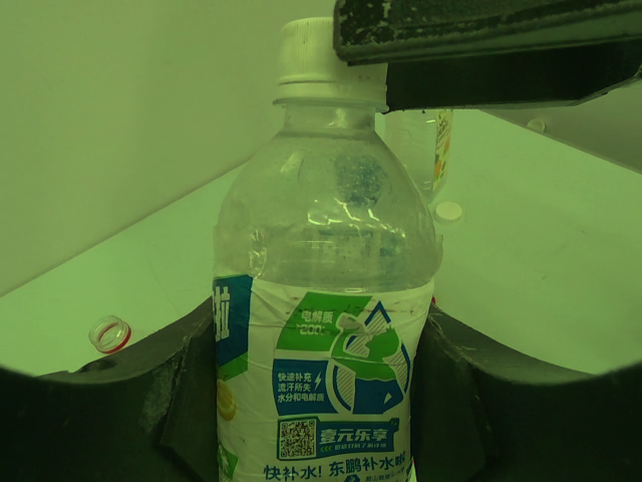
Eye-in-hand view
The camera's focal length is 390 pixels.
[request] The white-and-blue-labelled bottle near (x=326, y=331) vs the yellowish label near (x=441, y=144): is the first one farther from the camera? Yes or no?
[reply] No.
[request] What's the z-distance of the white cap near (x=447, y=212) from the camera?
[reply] 0.593 metres.
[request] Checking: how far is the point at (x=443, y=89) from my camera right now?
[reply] 0.152 metres.
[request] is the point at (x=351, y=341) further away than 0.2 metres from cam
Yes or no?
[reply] No.
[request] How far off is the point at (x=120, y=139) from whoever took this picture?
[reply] 0.616 metres.
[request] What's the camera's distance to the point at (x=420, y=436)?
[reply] 0.107 metres.
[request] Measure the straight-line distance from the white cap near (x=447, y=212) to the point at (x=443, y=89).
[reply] 0.463 metres.
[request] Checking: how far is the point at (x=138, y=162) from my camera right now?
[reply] 0.653 metres.
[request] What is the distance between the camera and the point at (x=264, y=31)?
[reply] 0.664 metres.
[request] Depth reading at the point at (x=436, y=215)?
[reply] 0.593 metres.
